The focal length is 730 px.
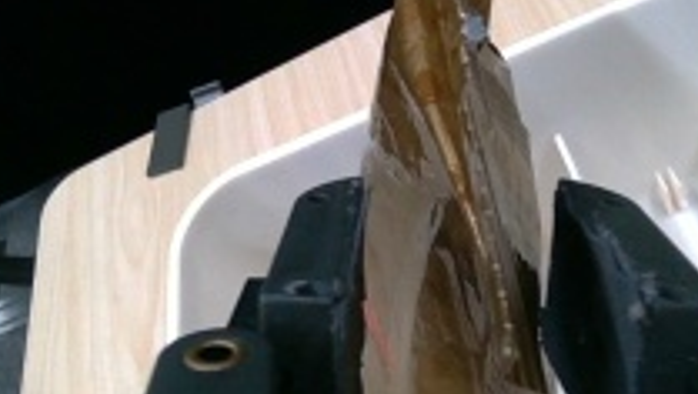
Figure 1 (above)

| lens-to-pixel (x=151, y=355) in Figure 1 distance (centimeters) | 32 |
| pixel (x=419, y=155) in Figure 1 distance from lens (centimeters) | 9 |
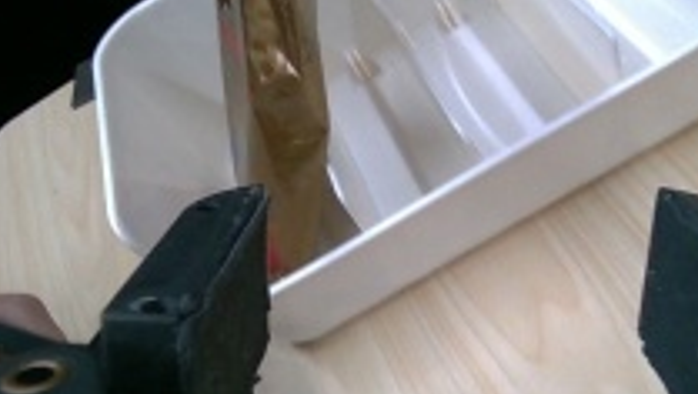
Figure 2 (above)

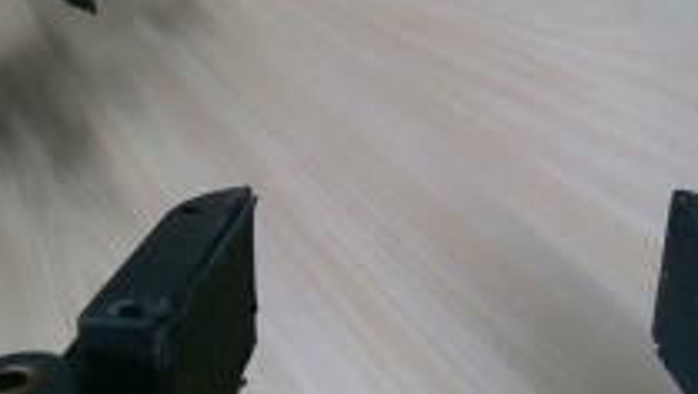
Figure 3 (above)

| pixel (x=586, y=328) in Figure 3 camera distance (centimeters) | 15 |
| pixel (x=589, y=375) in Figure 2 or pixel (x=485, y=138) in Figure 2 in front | pixel (x=589, y=375) in Figure 2 |
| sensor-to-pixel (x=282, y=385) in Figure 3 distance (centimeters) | 19 |
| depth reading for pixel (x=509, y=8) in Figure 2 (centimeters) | 33 |
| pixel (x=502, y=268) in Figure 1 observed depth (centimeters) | 9 |
